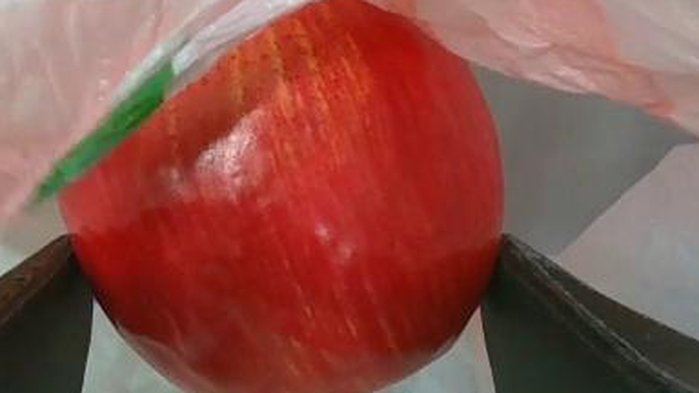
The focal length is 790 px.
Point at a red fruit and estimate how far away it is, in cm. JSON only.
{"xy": [286, 217], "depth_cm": 10.8}
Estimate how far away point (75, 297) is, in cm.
12.9
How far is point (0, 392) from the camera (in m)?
0.099
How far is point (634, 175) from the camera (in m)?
0.249
